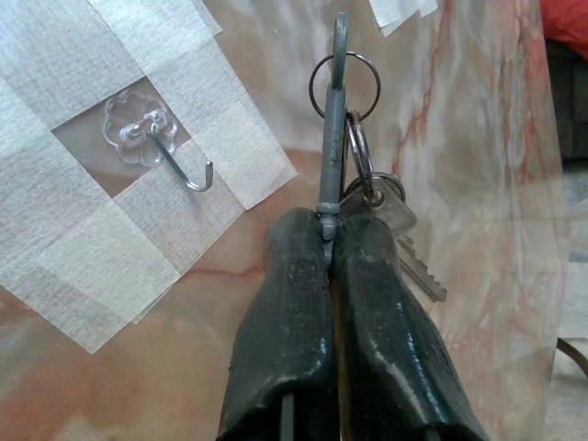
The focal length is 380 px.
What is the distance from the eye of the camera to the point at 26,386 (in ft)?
0.31

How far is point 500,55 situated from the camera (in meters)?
0.38

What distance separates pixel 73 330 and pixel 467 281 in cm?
28.0

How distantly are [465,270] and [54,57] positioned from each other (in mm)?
294

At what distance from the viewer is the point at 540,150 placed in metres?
0.53

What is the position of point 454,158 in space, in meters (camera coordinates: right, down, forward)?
(0.124, -0.046, 0.285)

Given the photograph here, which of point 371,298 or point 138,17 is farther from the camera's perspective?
point 138,17

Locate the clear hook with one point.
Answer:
[170,159]

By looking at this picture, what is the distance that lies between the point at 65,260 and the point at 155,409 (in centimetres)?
5.4

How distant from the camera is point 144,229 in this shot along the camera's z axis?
113 mm

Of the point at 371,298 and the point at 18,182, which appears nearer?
the point at 371,298

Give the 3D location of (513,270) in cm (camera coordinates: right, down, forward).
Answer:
(24.0, 5.8, 40.2)

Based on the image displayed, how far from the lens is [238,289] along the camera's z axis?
0.451 feet

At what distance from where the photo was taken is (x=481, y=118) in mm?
335

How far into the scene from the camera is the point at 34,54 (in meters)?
0.09

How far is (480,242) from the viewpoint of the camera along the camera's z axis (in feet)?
1.06

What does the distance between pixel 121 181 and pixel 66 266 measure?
0.091 ft
